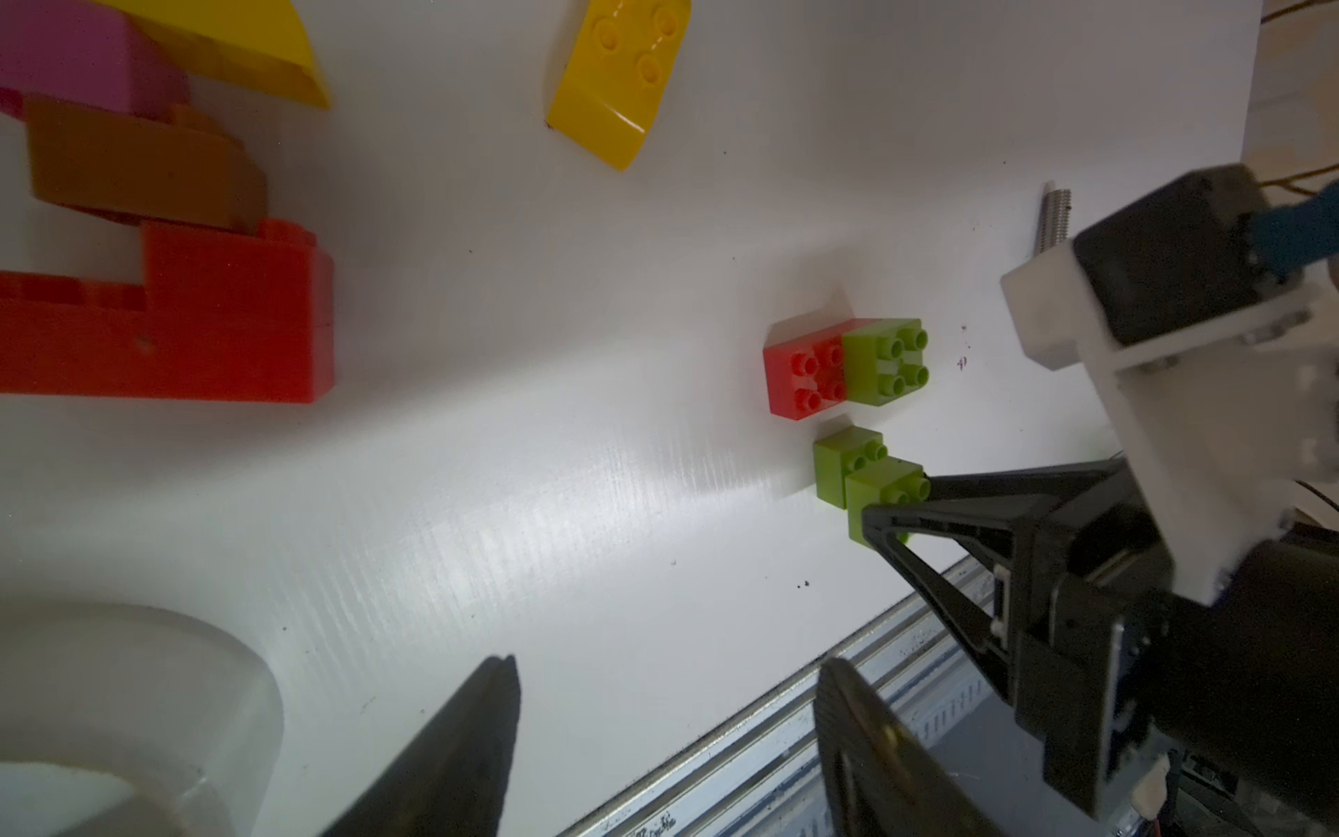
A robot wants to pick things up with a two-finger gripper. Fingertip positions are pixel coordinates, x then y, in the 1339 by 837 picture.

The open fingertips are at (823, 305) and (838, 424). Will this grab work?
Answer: Yes

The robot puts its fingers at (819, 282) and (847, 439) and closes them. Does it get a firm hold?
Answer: Yes

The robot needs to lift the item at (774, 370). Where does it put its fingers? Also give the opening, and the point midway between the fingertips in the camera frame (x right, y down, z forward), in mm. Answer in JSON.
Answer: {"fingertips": [[825, 308], [836, 422]], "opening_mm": 53, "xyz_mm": [79, -23, 226]}

